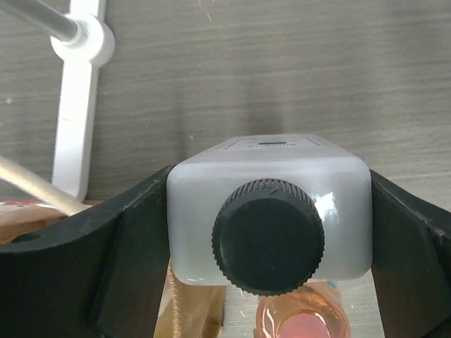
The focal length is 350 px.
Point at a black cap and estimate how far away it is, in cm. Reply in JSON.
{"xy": [268, 233], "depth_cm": 10.4}
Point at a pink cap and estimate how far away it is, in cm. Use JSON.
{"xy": [306, 327], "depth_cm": 19.5}
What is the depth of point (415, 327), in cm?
8.8
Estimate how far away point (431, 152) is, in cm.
37.7
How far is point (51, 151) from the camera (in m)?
0.383
